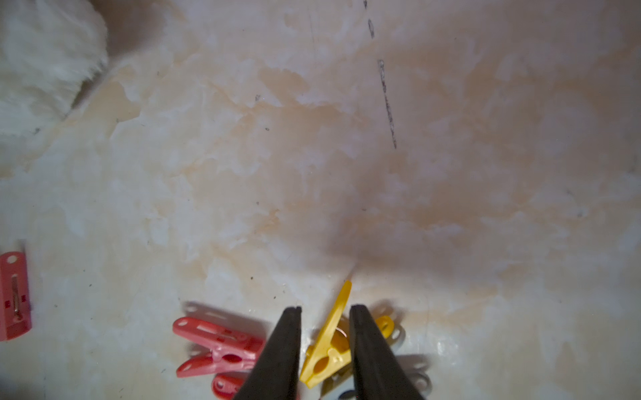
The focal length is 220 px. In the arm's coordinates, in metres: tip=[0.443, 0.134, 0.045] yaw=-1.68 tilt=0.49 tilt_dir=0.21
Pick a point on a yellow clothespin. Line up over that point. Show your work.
Yellow clothespin: at (330, 345)
Where the gripper would land: (339, 300)
Offset right in the image ~ -0.005 m
Offset up in the image ~ -0.022 m
Image right, in the arm's axes = (cos(yaw), sin(yaw)) = (cos(-1.68), sin(-1.68)) = (-0.109, -0.994)
Image up, in the arm's axes = (-sin(yaw), cos(yaw)) = (0.994, -0.109)
Move = offset right * image right + offset up * image up = -0.005 * (-0.109, -0.994) + (-0.022) * (0.994, -0.109) = (-0.021, 0.007) m
Goal = tip + move = (0.443, 0.134) + (-0.021, 0.007) = (0.422, 0.141) m
Distance to move = sqrt((-0.021)**2 + 0.007**2) = 0.022 m
Already lined up (within 0.02 m)? 0.022 >= 0.02, so no
